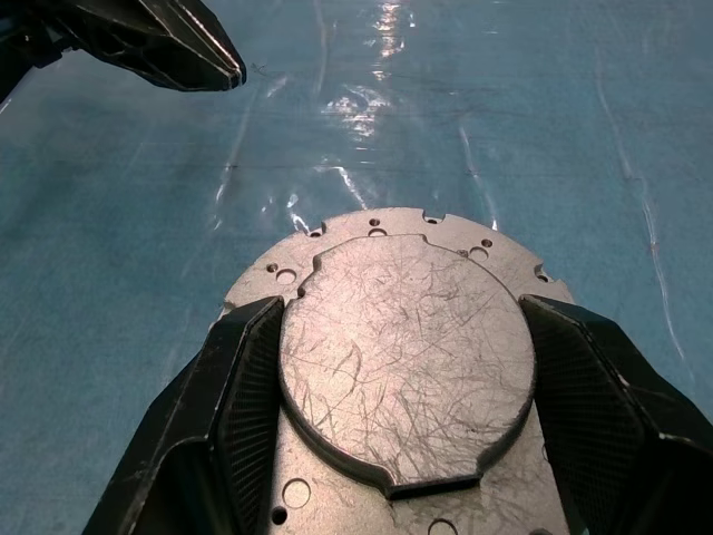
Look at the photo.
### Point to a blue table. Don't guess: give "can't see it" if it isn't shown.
(534, 134)

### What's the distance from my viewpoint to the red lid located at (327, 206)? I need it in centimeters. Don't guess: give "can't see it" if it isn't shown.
can't see it

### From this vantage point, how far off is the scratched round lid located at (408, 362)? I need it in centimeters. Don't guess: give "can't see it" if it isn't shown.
Looking through the camera, the scratched round lid located at (408, 362) is about 8.5cm away.

